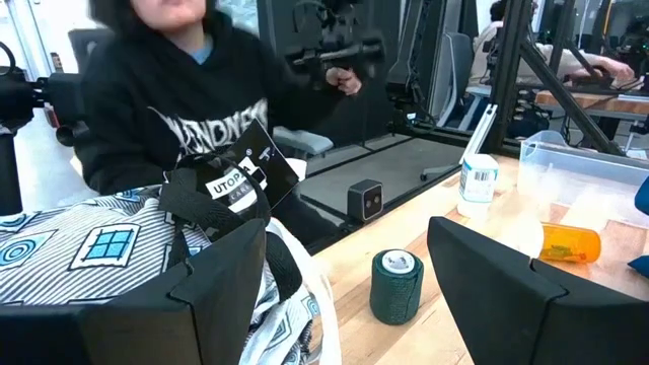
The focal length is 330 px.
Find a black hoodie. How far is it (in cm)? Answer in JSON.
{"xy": [172, 106], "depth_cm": 54.5}
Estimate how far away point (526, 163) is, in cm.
52.1
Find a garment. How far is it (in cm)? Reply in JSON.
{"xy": [525, 76], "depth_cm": 66.5}
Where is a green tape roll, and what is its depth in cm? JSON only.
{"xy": [398, 267], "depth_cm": 28.9}
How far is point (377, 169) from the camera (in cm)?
285.6
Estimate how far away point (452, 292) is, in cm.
9.1
